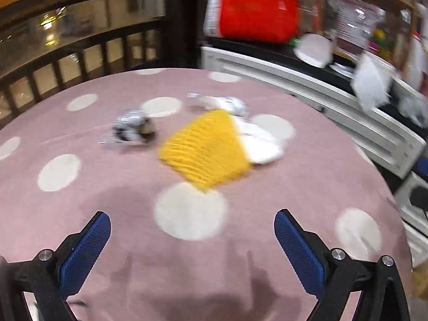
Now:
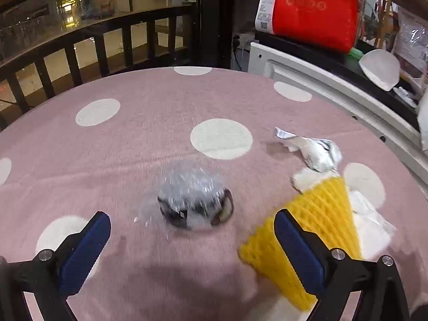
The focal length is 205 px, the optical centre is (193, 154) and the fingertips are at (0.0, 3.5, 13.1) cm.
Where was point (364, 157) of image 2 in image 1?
[279, 111]
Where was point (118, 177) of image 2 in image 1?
[94, 132]
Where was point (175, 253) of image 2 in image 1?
[124, 161]
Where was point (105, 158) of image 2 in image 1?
[86, 124]
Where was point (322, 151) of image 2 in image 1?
[224, 102]
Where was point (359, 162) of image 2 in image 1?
[270, 114]
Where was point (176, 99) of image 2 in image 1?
[135, 88]
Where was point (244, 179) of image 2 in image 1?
[170, 125]
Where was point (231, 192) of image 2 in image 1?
[157, 128]
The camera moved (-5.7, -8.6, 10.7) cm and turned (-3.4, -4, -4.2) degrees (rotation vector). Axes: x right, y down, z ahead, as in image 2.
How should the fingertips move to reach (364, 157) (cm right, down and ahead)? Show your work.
Match in image 1: (279, 111)
Lens distortion: too large to triangulate
Estimated depth: about 20.6 cm
Right of the camera: about 23.4 cm
Down from the camera: about 0.3 cm
From the fingertips = (right, down, depth) - fingertips = (23.4, 0.3, 20.6) - (0.0, 3.5, 13.1) = (23.4, -3.2, 7.5) cm
Would the fingertips close on that exact spot? no
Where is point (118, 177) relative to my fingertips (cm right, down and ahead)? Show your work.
Match in image 1: (94, 132)
Lens distortion: too large to triangulate
Estimated depth: about 19.1 cm
Right of the camera: about -7.3 cm
Down from the camera: about 2.3 cm
From the fingertips = (right, down, depth) - fingertips = (-7.3, 2.3, 19.1) - (0.0, 3.5, 13.1) = (-7.3, -1.2, 6.0) cm
Would the fingertips close on that exact spot? no
